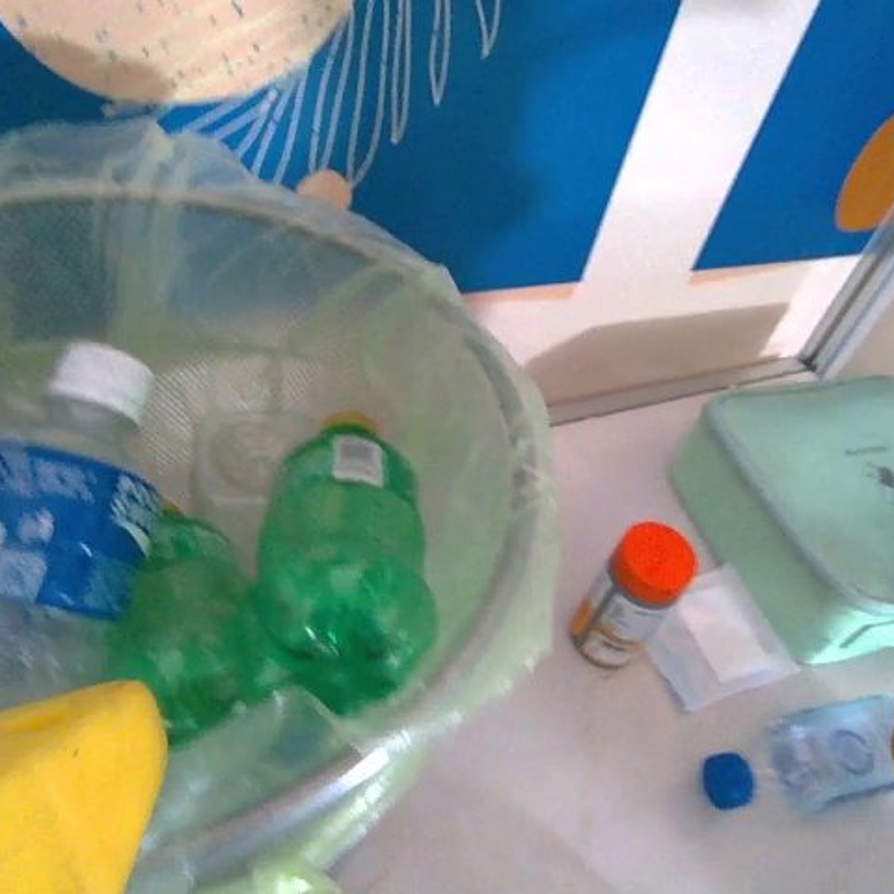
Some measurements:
In the camera on the hand, the blue cap at (729, 781) is how much up or down from the gripper center line?
=> Around 303 millimeters down, I think.
How far forward along the approach axis does the blue-labelled bottle at (30, 522) sit relative to the gripper's fingertips?
=> Approx. 114 millimeters.
What lateral offset do the fingertips have to make up to be aligned with the blue cap at (729, 781)?
=> Maybe 127 millimeters right.
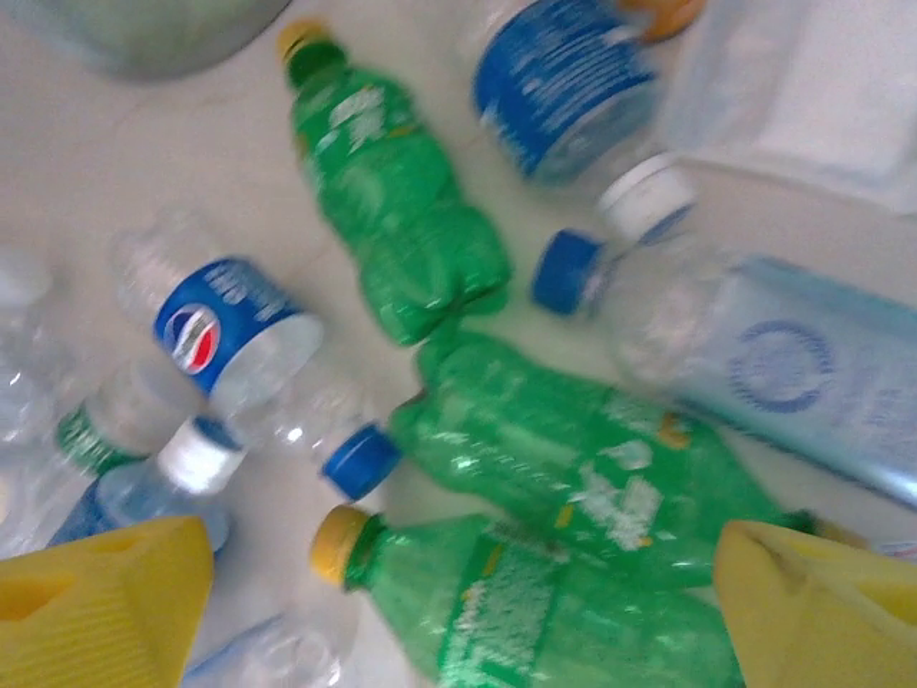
How far forward along the approach axis does the green bottles at (572, 475) sit relative to the gripper's fingertips?
=> Approx. 73 millimeters.
What lateral offset do the fingertips have to make up to be aligned with the green bottles at (572, 475)?
=> Maybe 35 millimeters right.
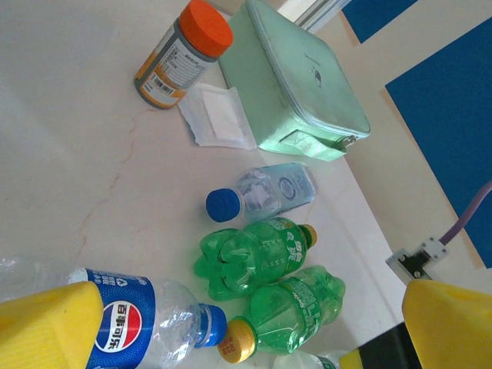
How far forward along the approach axis does the white packet at (219, 115) sit relative to the gripper's fingertips?
=> Approx. 332 millimeters.
What lateral offset do the fingertips have to make up to be aligned with the white packet at (219, 115)?
=> Maybe 40 millimeters left.
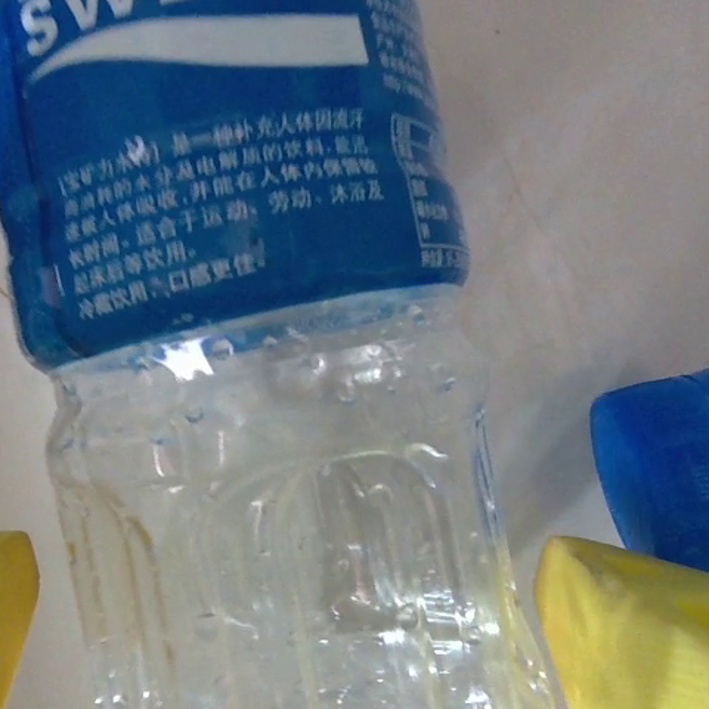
What lateral offset do the fingertips have to make up to be aligned with the blue cap at (681, 473)?
=> Maybe 56 millimeters right.
